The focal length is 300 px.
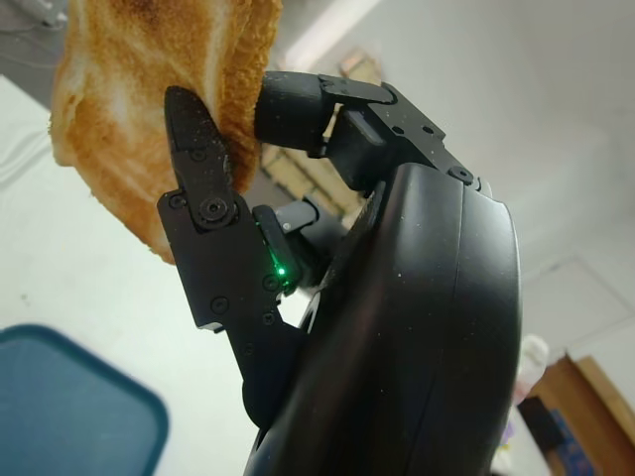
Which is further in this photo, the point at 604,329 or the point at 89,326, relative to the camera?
the point at 604,329

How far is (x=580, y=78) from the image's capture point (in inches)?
94.45

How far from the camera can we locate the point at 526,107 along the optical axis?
269.9 centimetres

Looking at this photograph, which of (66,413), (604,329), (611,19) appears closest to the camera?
(66,413)

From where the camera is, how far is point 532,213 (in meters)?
3.394

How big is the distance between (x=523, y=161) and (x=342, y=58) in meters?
2.104

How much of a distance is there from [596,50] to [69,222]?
3.441m

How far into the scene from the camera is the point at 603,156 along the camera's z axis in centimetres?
277.0

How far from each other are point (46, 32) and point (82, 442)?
240.6 centimetres

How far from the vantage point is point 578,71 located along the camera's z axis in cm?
236.6

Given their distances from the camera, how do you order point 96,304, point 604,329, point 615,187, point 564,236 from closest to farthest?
point 96,304, point 604,329, point 615,187, point 564,236

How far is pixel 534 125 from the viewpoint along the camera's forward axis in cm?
278.6

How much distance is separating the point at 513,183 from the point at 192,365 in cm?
380.5

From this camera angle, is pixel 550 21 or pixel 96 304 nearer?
pixel 96 304

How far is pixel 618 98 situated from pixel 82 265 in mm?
3714

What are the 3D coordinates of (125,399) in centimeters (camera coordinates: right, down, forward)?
(-15.7, 14.4, 25.6)

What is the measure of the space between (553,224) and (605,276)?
78.4cm

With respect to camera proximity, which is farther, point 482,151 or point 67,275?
point 482,151

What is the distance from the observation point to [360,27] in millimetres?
2598

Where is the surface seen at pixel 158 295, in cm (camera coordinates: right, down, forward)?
(-16.1, 6.8, 32.3)

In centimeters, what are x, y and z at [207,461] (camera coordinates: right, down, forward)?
(-9.0, 20.8, 26.8)

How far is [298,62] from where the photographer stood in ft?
9.406

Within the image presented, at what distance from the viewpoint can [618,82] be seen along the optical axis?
2.313 m
